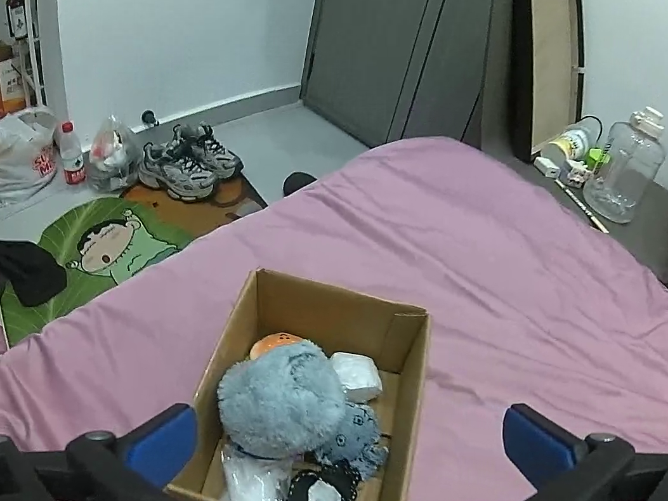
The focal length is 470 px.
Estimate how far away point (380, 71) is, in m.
1.460
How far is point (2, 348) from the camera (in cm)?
75.5
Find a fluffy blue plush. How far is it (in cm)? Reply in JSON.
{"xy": [280, 400], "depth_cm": 30.7}
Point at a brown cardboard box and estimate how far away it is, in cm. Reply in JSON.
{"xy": [333, 317], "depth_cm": 41.3}
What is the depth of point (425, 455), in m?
0.402
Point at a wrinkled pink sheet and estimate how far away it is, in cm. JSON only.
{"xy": [545, 311], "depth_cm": 55.1}
